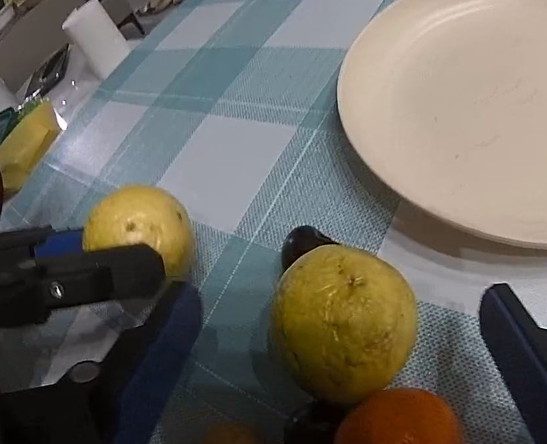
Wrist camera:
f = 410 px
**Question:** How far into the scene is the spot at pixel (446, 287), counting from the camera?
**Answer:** Roughly 0.14 m.

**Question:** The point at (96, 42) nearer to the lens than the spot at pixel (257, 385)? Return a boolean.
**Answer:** False

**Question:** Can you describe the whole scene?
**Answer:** A table is covered with a blue-green and white checked cloth, with an empty cream plate at the upper right. Two round yellowish fruits sit in view, with a dark object behind one of them and a round orange item at the bottom edge. Dark gripper parts come in from the sides, and a white cylindrical object and a yellow item are in the upper-left background.

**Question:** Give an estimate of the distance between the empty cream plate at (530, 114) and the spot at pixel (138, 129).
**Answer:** Roughly 0.27 m.

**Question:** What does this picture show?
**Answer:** It shows a robot gripper's dark jaws over a checked tablecloth with round yellowish fruits, an orange round item and an empty cream plate.

